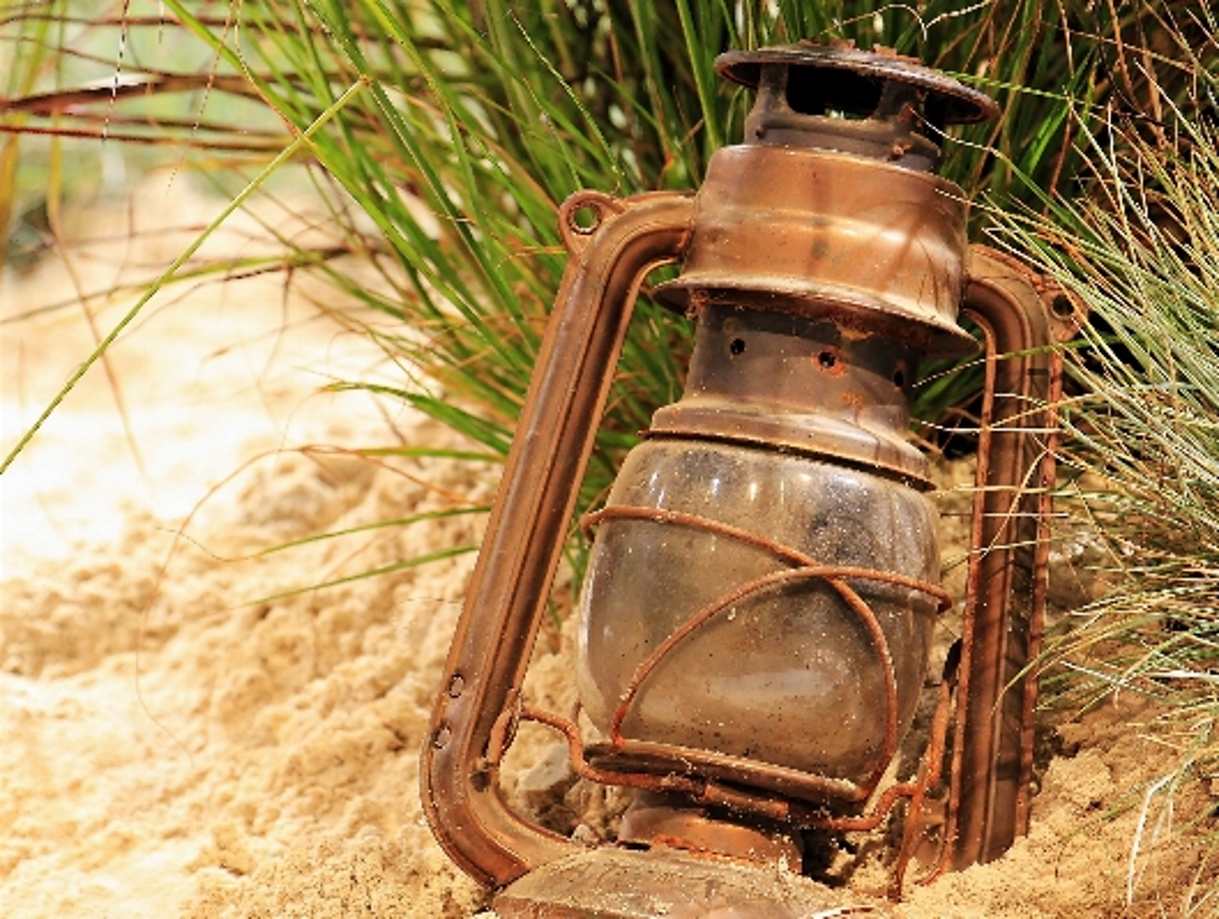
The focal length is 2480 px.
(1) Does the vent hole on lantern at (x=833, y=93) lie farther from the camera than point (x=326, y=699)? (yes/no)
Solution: No
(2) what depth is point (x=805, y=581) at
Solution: About 62.9 cm
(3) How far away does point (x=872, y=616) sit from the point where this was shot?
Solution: About 63.2 cm
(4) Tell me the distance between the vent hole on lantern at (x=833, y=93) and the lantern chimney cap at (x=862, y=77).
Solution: About 1.4 cm
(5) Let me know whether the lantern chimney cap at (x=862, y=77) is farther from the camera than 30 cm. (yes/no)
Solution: Yes
